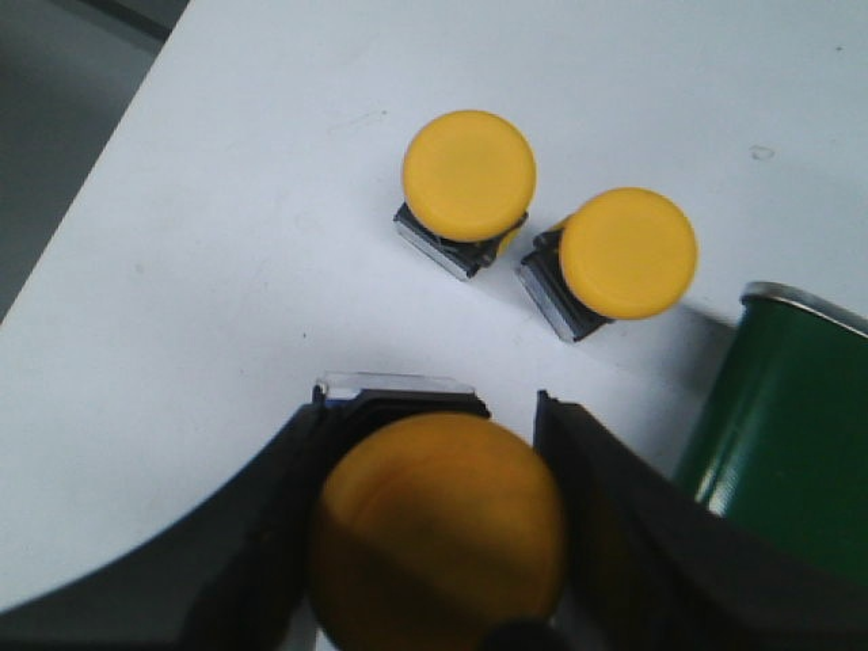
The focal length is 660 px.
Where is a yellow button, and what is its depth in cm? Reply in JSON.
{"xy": [468, 162], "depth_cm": 18.6}
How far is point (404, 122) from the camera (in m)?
0.266
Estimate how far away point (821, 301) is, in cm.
18.9
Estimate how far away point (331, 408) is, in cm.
12.6
